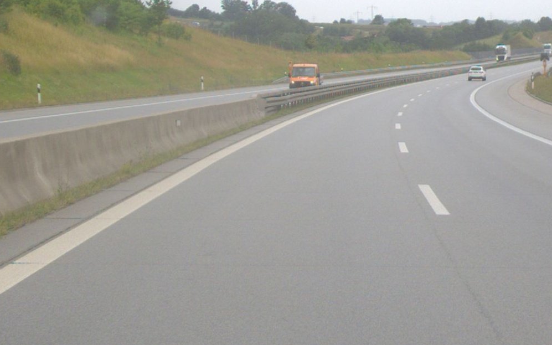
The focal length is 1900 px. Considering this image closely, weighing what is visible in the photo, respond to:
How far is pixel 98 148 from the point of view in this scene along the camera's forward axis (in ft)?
88.3

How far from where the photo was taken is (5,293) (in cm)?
1343

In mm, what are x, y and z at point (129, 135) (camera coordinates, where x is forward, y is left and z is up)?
(30350, 2334, 586)

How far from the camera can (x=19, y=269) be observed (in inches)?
587

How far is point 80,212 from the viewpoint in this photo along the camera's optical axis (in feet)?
69.2

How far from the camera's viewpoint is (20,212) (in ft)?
64.7

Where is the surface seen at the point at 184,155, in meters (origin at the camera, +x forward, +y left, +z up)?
(34.38, 1.65, 0.31)

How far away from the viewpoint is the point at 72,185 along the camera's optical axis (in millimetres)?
23534

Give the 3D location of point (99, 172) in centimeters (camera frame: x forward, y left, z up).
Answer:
(2607, 241, 0)

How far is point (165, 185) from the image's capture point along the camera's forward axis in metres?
26.0

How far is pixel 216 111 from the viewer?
45.7 m

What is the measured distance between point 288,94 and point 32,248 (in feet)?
179

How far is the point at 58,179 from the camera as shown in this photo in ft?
75.9
